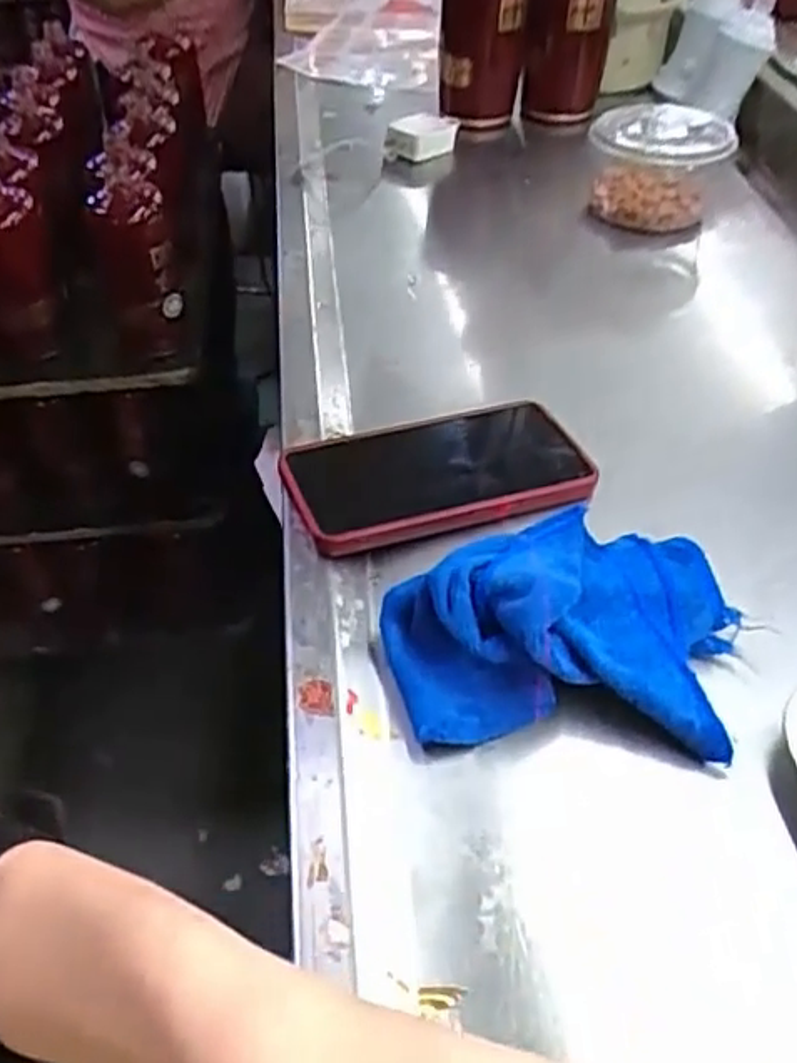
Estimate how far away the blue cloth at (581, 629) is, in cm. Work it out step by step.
Opposite edges: (378, 625), (739, 625)
Physical size across the view: about 16.4 cm
Apparent size = 739 - 378 = 361 px
Focal length: about 940 px
Distance from the camera = focal length * physical size / apparent size = 940 * 16.4 / 361 = 42.7 cm
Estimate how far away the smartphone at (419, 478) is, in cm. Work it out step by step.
Opposite edges: (293, 507), (578, 443)
Physical size across the view: about 16.4 cm
Apparent size = sqrt((578 - 293)^2 + (507 - 443)^2) = 292 px
Distance from the camera = focal length * physical size / apparent size = 940 * 16.4 / 292 = 52.8 cm
